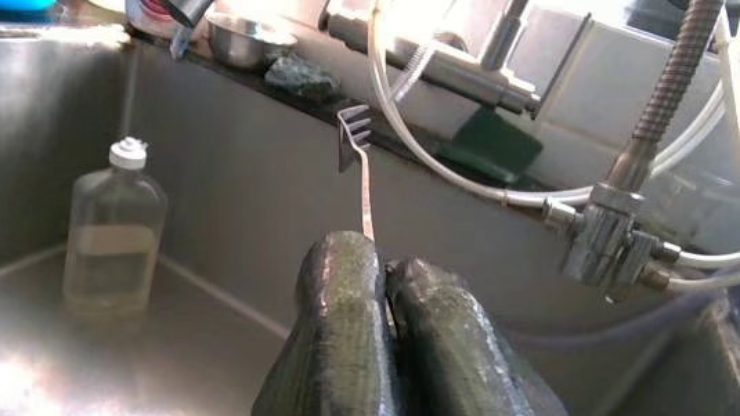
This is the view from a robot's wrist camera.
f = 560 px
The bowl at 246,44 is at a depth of 48.7 cm.
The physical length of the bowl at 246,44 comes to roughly 6.9 cm.
